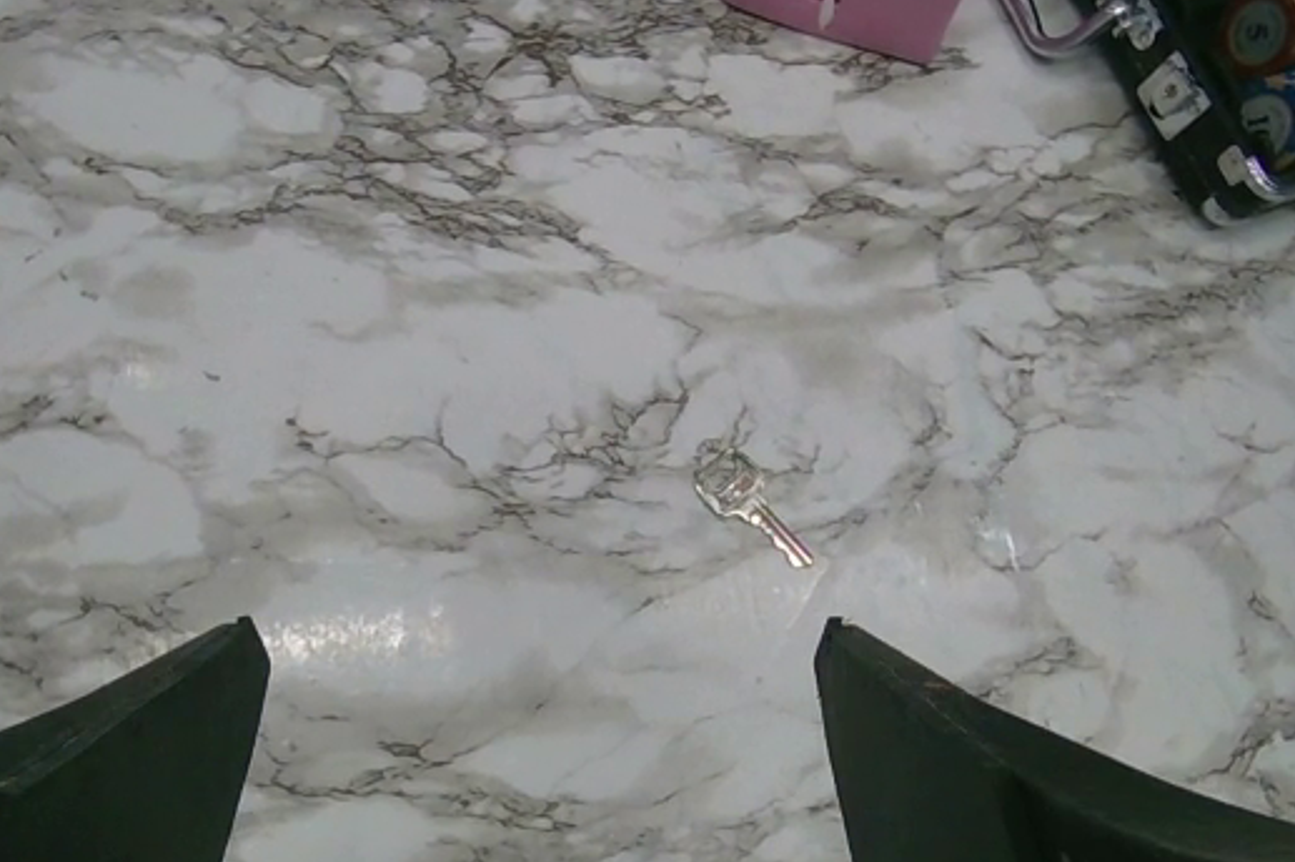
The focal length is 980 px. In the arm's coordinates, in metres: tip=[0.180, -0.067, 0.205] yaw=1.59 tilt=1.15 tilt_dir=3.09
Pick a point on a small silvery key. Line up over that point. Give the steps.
Small silvery key: pixel (750, 499)
Spot straight below the gripper: (482, 738)
Offset right in the image ≈ 0.100 m
Offset up in the image ≈ 0.088 m
Image right, in the arm's axes = (cos(yaw), sin(yaw)) = (cos(1.59), sin(1.59)) = (-0.019, 1.000)
Image up, in the arm's axes = (-sin(yaw), cos(yaw)) = (-1.000, -0.019)
Move = offset right * image right + offset up * image up = 0.100 * (-0.019, 1.000) + 0.088 * (-1.000, -0.019) = (-0.090, 0.098) m
Goal = tip + move = (0.180, -0.067) + (-0.090, 0.098) = (0.090, 0.031) m
Distance to move = sqrt((-0.090)^2 + 0.098^2) = 0.133 m
Lined up to begin with (within 0.02 m)? 0.133 >= 0.02, so no
